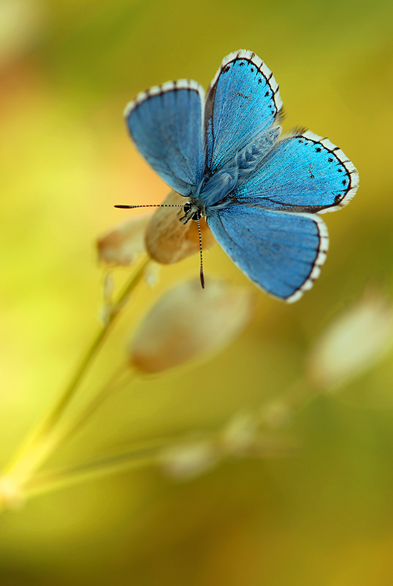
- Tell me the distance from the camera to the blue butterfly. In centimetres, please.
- About 10.1 cm from the camera.
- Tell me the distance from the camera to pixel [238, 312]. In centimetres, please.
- About 10.9 cm from the camera.
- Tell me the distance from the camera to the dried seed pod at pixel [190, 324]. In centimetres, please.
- About 10.8 cm from the camera.
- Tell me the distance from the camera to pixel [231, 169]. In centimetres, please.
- About 10.1 cm from the camera.
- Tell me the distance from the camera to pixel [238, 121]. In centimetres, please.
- About 10.0 cm from the camera.
